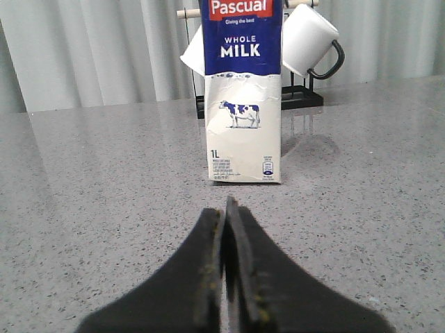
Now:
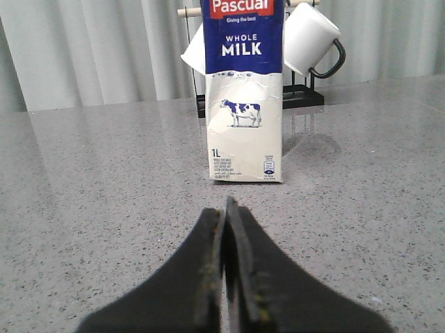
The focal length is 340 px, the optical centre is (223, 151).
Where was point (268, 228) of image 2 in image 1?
[267, 229]
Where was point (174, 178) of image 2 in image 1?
[173, 179]
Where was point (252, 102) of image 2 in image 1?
[250, 103]
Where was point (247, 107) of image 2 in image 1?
[246, 108]
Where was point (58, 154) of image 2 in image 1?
[58, 155]
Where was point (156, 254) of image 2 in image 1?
[155, 255]
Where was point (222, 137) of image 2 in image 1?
[221, 137]
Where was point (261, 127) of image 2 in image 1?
[259, 128]
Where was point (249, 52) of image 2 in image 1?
[248, 53]
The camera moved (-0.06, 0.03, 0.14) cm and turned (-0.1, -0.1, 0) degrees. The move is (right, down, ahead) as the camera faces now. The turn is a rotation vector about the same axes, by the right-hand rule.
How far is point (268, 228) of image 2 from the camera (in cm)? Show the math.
In image 1: (267, 229)
Lens distortion: small
With the camera's turn undone = (267, 229) rotated by (0.1, 0.1, 0) degrees = (268, 228)
Disparity in x = 268 - 268 = 0 px, too small to triangulate
Depth ≈ 27.3 cm
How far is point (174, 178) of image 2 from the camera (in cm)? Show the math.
In image 1: (173, 179)
Lens distortion: small
With the camera's turn undone = (173, 179) rotated by (0.1, 0.1, 0) degrees = (174, 178)
Disparity in x = 174 - 174 = 0 px, too small to triangulate
Depth ≈ 37.5 cm
